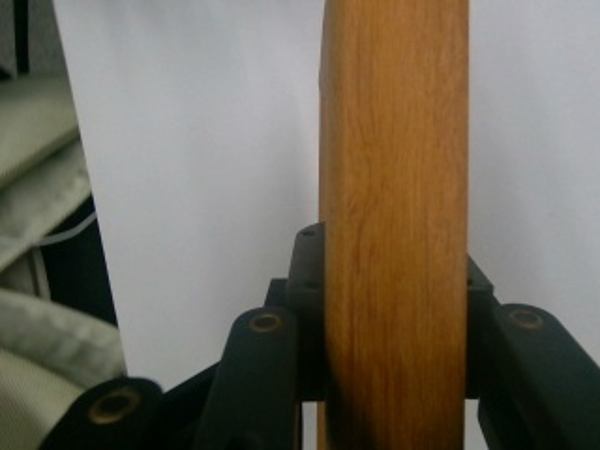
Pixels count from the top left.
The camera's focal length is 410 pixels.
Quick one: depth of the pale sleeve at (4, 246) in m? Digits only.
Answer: 0.279
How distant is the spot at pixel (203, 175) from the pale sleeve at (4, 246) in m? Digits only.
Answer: 0.139
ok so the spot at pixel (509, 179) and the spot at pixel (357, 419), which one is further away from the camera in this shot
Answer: spot at pixel (509, 179)
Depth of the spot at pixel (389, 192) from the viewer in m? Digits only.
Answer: 0.070
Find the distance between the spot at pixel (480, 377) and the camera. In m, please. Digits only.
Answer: 0.074
